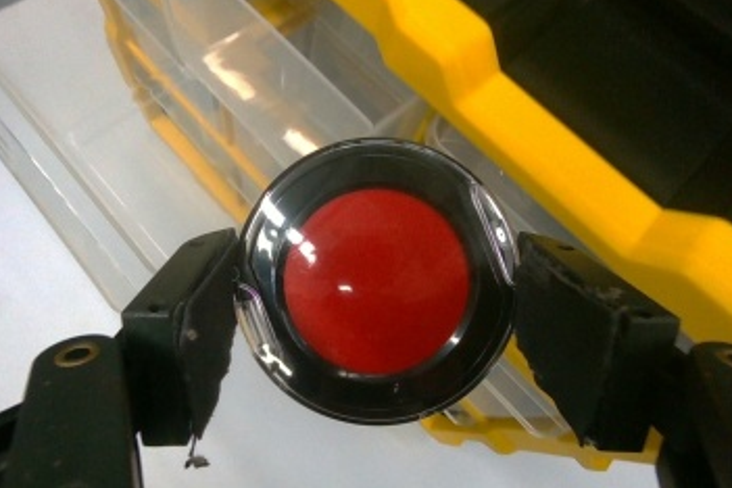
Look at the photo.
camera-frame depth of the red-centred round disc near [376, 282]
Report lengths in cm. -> 8.4
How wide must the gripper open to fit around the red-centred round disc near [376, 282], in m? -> 0.034
